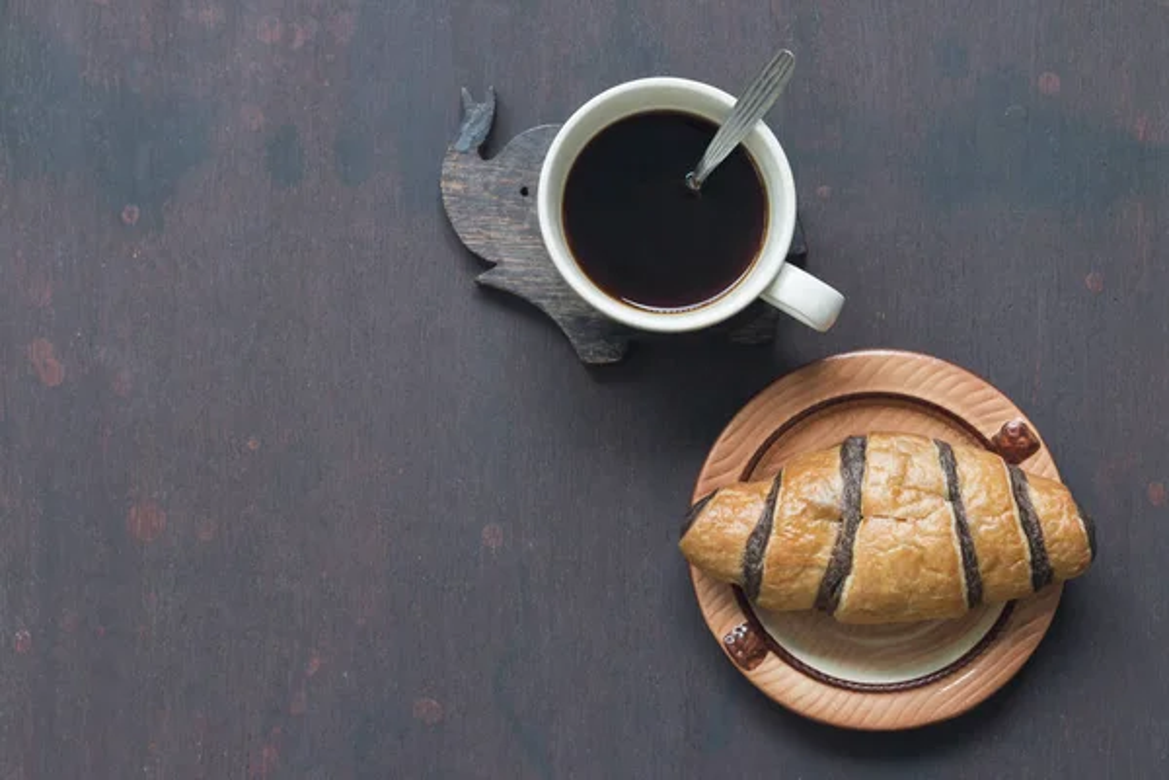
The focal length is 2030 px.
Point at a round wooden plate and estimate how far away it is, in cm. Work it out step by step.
Pixel: (871, 652)
Edge pixels: (867, 351), (875, 730)
Size in pixels = sqrt((875 - 867)^2 + (730 - 351)^2) = 379 px
True size: about 13.6 cm
Depth = focal length * true size / size in pixels = 2030 * 13.6 / 379 = 72.8 cm
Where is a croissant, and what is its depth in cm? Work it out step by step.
Pixel: (891, 531)
Edge pixels: (684, 535), (1093, 531)
Size in pixels = sqrt((1093 - 684)^2 + (535 - 531)^2) = 409 px
True size: about 14.2 cm
Depth = focal length * true size / size in pixels = 2030 * 14.2 / 409 = 70.5 cm
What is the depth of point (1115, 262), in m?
0.762
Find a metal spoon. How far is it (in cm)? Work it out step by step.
Pixel: (745, 116)
Edge pixels: (690, 188), (791, 53)
Size in pixels = sqrt((791 - 690)^2 + (188 - 53)^2) = 169 px
True size: about 5.6 cm
Depth = focal length * true size / size in pixels = 2030 * 5.6 / 169 = 67.3 cm
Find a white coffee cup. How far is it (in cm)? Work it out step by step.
Pixel: (778, 199)
Edge pixels: (564, 125), (836, 316)
Size in pixels = sqrt((836 - 564)^2 + (316 - 125)^2) = 332 px
True size: about 11.5 cm
Depth = focal length * true size / size in pixels = 2030 * 11.5 / 332 = 70.3 cm
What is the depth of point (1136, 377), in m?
0.760
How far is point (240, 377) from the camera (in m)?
0.769
